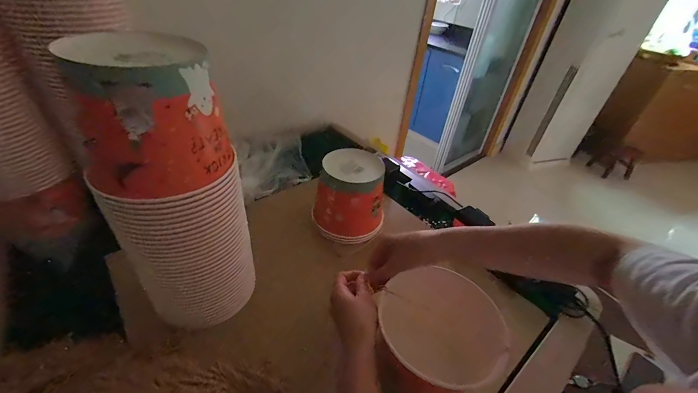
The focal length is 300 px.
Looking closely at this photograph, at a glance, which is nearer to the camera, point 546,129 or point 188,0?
point 188,0

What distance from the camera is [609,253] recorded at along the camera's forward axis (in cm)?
36.1

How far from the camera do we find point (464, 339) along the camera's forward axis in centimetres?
40.9

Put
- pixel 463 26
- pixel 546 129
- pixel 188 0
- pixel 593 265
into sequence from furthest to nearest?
pixel 463 26 > pixel 546 129 > pixel 188 0 > pixel 593 265

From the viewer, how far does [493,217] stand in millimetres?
2566

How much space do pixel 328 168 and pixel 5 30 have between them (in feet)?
1.645

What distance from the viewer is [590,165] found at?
7.472ft

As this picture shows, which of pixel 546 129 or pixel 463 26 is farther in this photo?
pixel 463 26

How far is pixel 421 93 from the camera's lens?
2399 millimetres

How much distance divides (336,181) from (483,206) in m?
2.251

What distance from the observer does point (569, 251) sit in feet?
1.245

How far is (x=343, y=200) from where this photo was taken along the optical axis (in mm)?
604

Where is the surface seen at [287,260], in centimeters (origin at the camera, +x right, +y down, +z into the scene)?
(-14.1, 14.8, 69.2)

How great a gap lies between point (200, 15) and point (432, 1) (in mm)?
867

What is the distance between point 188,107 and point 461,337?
433 millimetres

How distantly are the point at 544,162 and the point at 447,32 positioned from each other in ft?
3.985

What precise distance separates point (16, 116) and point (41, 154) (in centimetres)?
5.9

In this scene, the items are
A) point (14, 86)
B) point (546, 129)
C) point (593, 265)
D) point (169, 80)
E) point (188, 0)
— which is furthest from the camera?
point (546, 129)

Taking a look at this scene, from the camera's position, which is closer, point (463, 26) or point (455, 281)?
point (455, 281)

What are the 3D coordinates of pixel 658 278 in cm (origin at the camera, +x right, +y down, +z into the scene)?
(30.8, 8.2, 30.1)

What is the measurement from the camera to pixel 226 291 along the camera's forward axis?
0.474 metres

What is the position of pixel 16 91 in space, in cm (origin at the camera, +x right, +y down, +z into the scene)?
(-48.8, -15.4, 44.3)

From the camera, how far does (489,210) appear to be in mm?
2536
